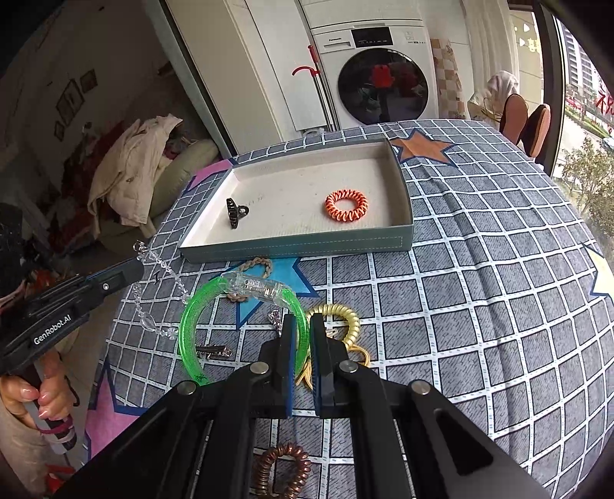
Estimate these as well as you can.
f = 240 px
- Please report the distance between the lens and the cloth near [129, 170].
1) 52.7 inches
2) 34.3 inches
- 2
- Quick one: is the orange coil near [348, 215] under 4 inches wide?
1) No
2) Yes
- 2
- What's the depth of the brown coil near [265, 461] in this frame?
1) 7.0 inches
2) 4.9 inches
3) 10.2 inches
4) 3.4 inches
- 2
